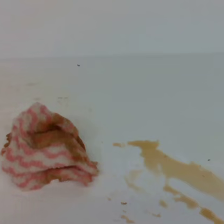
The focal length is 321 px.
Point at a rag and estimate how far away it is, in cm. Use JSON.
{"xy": [42, 148], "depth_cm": 36.3}
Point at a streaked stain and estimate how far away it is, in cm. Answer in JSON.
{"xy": [184, 171], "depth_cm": 41.2}
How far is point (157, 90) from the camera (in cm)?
56.4
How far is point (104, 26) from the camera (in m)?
0.62
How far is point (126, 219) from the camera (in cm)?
34.8
